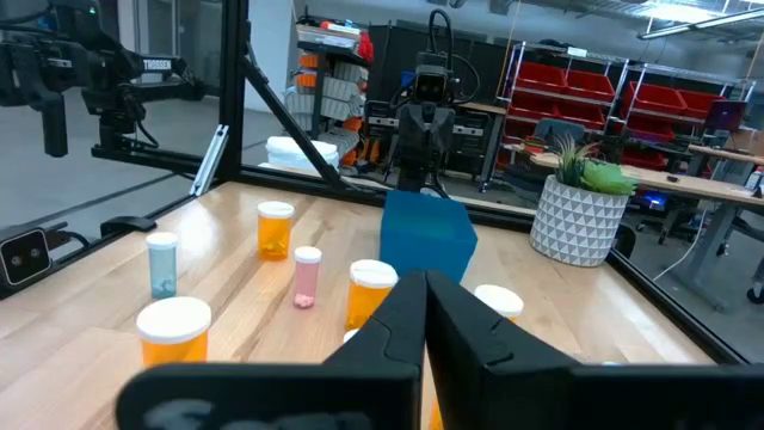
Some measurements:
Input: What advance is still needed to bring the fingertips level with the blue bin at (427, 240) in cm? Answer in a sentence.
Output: Moving straight along its axis, the tool tip reaches the level of the blue bin at (427, 240) after 34.2 centimetres.
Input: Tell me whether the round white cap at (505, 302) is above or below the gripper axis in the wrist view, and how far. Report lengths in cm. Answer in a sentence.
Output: In the gripper's frame, the round white cap at (505, 302)'s up/down displacement from the approach line is 13.9 centimetres down.
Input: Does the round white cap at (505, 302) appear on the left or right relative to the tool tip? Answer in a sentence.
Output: To grasp the round white cap at (505, 302), the jaws have to slide right.
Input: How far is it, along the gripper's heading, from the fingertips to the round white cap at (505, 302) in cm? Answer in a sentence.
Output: The remaining forward travel before the fingers are even with the round white cap at (505, 302) is 20.3 centimetres.
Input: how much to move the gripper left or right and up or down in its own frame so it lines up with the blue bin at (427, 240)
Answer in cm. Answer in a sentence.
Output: Aligning the claw with the blue bin at (427, 240) in the gripper frame takes 4.3 centimetres right and 14.0 centimetres down.
